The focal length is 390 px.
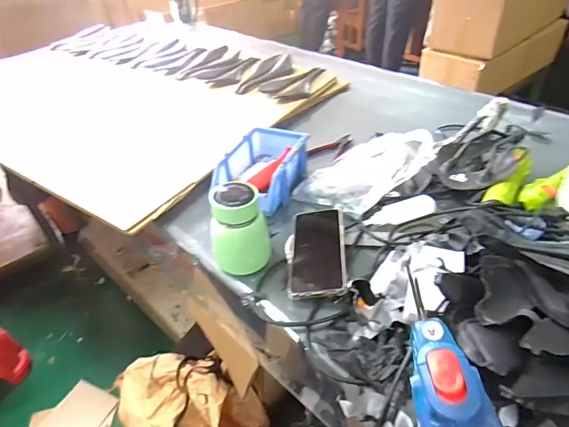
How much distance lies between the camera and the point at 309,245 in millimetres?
574

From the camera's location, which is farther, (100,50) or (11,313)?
(11,313)

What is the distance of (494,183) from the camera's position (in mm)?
632

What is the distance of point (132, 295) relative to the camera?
1.475 m

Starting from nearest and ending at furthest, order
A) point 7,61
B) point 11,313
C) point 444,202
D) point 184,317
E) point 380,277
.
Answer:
point 380,277, point 444,202, point 184,317, point 7,61, point 11,313

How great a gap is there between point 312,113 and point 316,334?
68.2 cm

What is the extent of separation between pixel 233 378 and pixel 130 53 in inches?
42.86

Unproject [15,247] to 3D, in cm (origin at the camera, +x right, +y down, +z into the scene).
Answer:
(-123.3, 15.4, 178.0)

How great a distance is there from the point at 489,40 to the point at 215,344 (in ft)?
5.433

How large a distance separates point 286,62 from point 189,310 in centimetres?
86.8

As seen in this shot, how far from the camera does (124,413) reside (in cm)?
117.6

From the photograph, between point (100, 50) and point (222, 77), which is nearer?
point (222, 77)

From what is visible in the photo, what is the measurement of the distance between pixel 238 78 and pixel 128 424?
3.492 ft

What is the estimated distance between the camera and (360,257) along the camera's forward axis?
580 mm

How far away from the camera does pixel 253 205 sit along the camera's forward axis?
54.0 cm

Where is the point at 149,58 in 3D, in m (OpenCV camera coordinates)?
(-0.446, -0.510, 1.280)

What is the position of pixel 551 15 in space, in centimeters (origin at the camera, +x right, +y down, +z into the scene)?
(142.4, -105.4, 206.7)

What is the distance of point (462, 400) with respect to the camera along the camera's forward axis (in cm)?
17.2

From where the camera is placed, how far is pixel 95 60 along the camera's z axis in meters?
1.289

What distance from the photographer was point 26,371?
1.393 meters

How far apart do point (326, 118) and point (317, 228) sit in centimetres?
50.7

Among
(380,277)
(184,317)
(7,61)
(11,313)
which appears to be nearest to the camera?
(380,277)

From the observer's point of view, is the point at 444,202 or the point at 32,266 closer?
the point at 444,202
